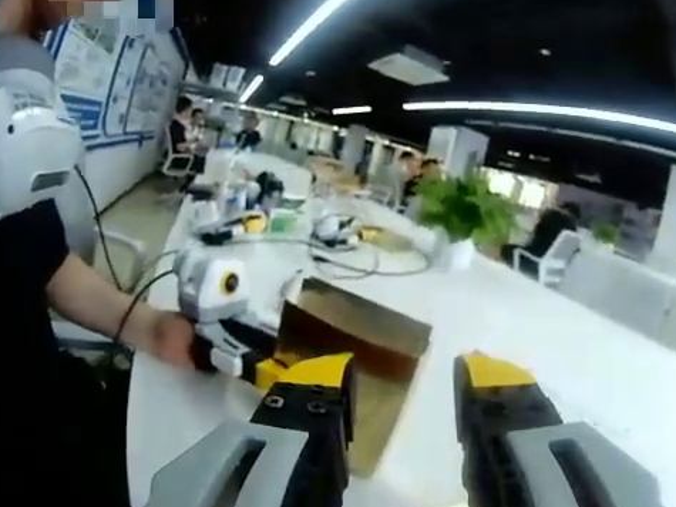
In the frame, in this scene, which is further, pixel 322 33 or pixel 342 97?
pixel 342 97

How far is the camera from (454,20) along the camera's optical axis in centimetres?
224.4

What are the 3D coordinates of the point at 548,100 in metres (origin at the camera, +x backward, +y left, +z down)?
(-2.963, -2.782, -2.066)

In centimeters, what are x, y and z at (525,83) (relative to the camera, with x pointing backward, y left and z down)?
(-286.1, -233.0, -218.1)

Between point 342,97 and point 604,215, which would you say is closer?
point 604,215

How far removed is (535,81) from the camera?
2.72 m

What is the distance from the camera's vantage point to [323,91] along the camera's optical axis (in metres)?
5.04

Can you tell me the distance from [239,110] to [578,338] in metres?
5.63

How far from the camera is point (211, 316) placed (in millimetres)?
289

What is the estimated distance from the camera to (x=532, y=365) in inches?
18.07

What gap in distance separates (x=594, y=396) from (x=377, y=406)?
1.513 ft

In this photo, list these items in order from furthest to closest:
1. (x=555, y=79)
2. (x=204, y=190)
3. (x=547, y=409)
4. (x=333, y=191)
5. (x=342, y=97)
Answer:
(x=342, y=97), (x=555, y=79), (x=333, y=191), (x=204, y=190), (x=547, y=409)

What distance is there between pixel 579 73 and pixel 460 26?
148.5cm

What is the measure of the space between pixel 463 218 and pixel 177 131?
3417 mm

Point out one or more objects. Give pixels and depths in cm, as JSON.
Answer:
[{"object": "potted plant", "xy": [470, 214], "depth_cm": 83.3}]

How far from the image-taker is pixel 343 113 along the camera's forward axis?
5107 mm

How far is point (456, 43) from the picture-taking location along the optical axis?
2662 mm

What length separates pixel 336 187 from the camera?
151.1 centimetres
